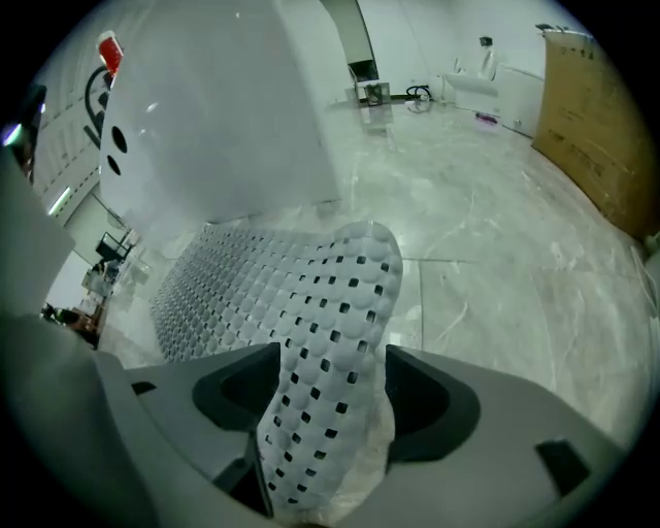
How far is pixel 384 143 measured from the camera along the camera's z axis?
459 mm

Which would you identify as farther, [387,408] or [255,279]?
[255,279]

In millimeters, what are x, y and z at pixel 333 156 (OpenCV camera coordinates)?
(8, -212, 256)

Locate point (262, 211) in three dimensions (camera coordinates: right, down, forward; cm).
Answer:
(-17.5, -14.8, 37.6)

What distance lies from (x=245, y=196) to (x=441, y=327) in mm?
453

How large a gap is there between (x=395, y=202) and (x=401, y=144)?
0.366 metres

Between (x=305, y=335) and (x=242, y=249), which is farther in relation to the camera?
(x=242, y=249)

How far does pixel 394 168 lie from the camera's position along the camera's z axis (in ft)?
1.106

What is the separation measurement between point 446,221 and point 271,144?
32.5 cm

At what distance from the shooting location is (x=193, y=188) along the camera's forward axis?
0.329 meters

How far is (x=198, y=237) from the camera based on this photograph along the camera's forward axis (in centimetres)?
45.2

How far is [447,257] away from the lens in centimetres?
18.1

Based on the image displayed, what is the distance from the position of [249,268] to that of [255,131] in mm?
249

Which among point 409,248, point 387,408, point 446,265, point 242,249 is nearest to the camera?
point 387,408

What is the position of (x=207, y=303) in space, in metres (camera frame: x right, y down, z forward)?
(-0.237, 0.069, 0.256)

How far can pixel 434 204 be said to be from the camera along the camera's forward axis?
0.780 ft

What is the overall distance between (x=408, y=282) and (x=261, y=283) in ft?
0.713

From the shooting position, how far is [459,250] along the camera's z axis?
18.1 cm

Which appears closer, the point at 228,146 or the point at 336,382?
the point at 336,382

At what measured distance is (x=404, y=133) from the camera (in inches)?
19.79

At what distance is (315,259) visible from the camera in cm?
23.1

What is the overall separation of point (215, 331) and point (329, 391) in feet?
0.688

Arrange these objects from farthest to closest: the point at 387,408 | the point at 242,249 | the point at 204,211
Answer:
the point at 204,211 > the point at 242,249 > the point at 387,408
